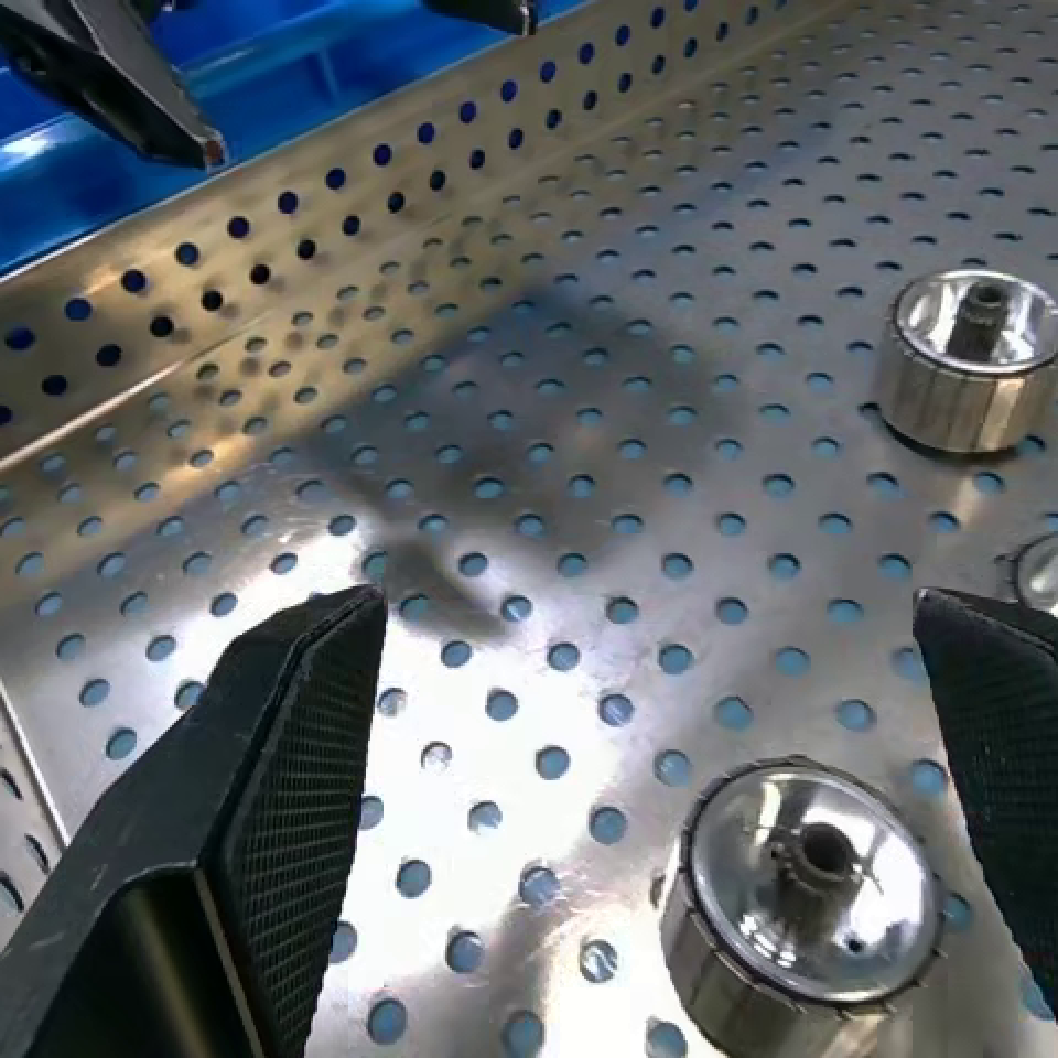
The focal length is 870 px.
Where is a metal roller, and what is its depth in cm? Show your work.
Pixel: (979, 340)
Edge pixels: (946, 449), (996, 273)
Apparent size = √((996 − 946)² + (449 − 273)²) = 183 px
Real size ≈ 3.8 cm
Distance from the camera = focal length × real size ÷ apparent size = 870 × 3.8 ÷ 183 = 18.1 cm
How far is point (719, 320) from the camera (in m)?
0.22
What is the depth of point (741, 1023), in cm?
11.6
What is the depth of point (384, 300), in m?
0.24
